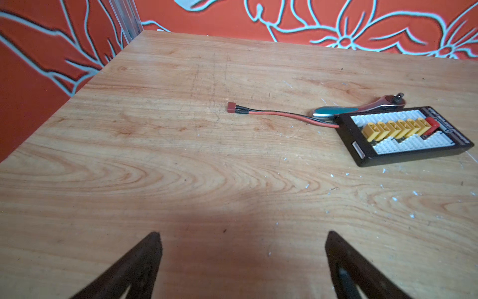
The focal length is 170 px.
Query: Is the connector board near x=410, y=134 within a radius of 0.1 meters around the gripper fingertips?
Result: no
